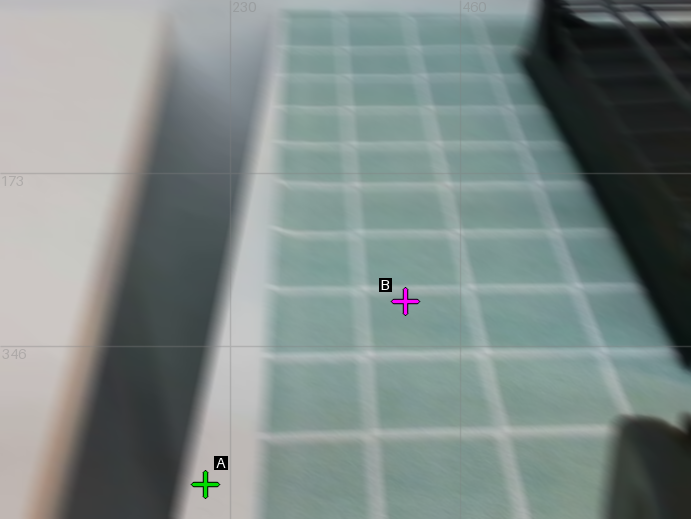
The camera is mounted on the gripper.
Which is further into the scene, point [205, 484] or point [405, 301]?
point [405, 301]
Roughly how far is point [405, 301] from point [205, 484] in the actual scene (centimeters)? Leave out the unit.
12.0
